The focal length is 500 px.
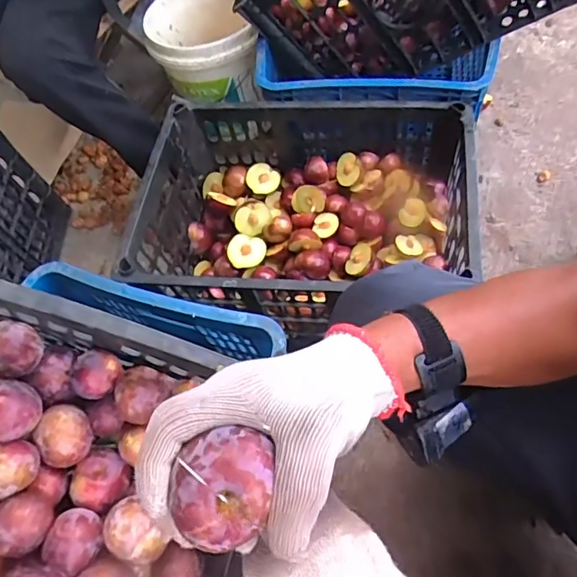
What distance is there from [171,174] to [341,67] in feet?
1.19

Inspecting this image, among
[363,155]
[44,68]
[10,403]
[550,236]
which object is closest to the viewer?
[10,403]

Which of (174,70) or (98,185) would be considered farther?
(98,185)

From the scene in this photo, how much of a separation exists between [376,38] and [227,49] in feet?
0.97

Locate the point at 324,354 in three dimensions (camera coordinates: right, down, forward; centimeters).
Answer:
(2.4, 4.2, 32.7)

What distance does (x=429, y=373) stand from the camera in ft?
1.13

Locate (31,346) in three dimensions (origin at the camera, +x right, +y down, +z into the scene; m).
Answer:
(-0.242, 0.054, 0.481)

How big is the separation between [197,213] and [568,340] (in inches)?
27.59

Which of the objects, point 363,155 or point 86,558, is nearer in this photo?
point 86,558

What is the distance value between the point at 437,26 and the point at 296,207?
36.3cm

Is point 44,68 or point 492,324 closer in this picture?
point 492,324

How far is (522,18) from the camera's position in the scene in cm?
73.0

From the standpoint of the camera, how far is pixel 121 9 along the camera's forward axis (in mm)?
1046

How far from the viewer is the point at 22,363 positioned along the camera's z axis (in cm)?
48.0

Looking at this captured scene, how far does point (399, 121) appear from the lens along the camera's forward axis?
2.574 feet

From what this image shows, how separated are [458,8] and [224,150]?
44.4cm

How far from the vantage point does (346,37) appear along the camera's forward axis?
2.727ft

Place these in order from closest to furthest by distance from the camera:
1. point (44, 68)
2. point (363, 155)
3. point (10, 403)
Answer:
point (10, 403), point (44, 68), point (363, 155)

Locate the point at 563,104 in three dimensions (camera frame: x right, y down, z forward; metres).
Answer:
(0.609, -0.408, 1.066)

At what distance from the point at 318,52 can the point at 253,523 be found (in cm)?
79.9

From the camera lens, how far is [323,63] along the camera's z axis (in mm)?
872

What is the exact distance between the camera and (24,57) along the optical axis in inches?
28.16

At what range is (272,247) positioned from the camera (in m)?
0.84
